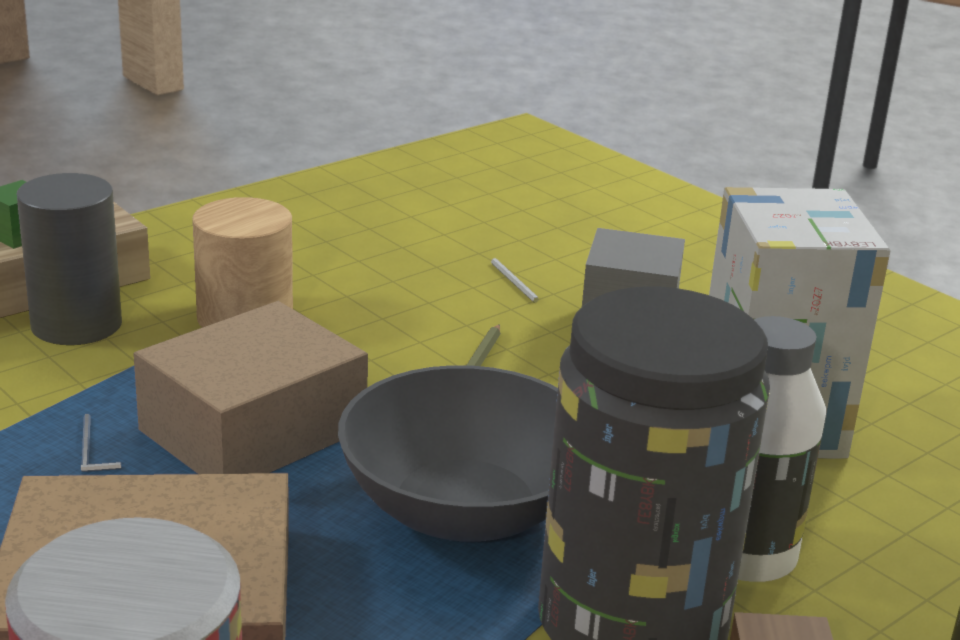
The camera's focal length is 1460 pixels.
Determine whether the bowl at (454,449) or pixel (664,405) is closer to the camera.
Pixel (664,405)
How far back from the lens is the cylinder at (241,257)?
Roughly 81.5 centimeters
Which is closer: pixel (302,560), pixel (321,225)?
Pixel (302,560)
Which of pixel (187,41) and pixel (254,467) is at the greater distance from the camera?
Pixel (187,41)
